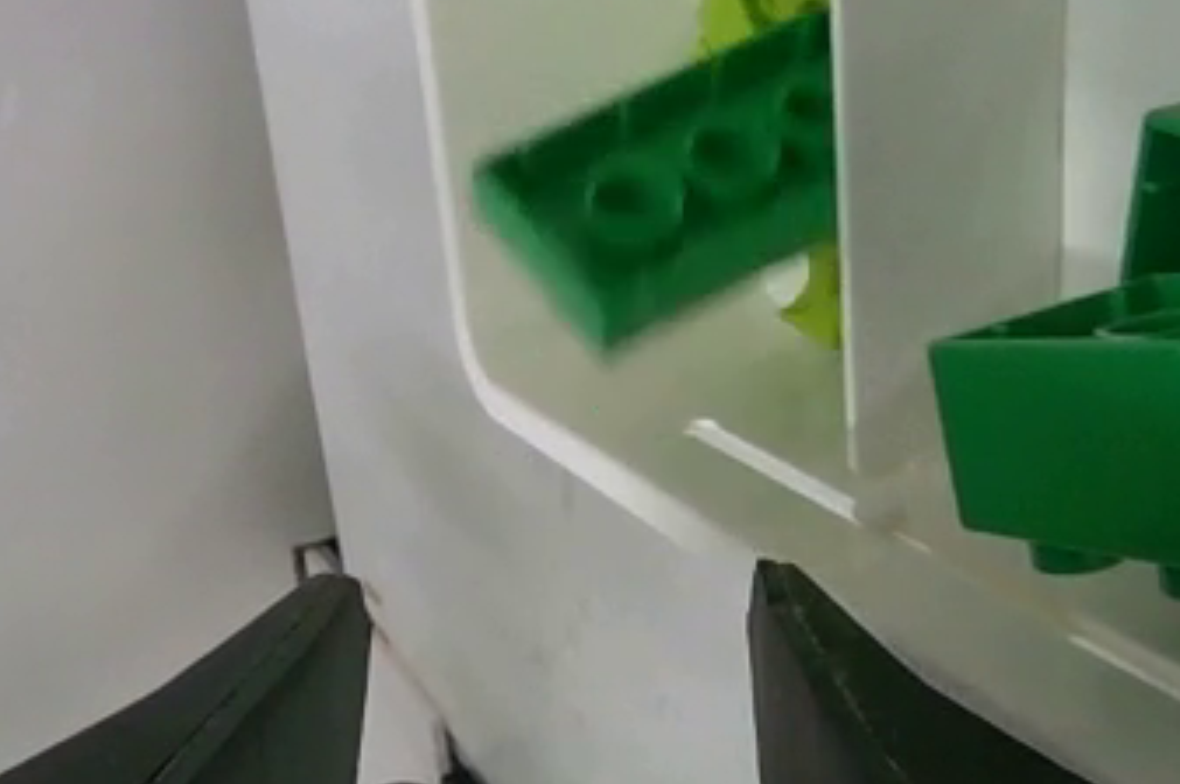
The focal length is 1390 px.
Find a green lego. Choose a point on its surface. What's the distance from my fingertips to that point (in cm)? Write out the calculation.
Where the fingertips would meet: at (556, 595), depth ≈ 14.9 cm
Green lego: at (688, 180), depth ≈ 17.8 cm
Forward = object depth − fingertip depth = 17.8 − 14.9 = 2.9 cm
Right of the fingertips ≈ 1.6 cm
Down from the fingertips ≈ -4.9 cm
Distance = √(forward² + right² + down²) = √(2.9² + 1.6² + (-4.9)²) = 5.9 cm
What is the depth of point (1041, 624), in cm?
14.8
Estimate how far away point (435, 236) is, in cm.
43.7
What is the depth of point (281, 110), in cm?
56.8
